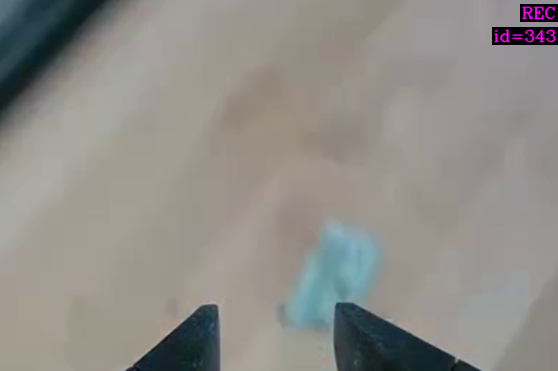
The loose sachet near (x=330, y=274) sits twenty-three centimetres from the camera.
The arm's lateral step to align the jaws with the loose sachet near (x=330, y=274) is four centimetres to the right.
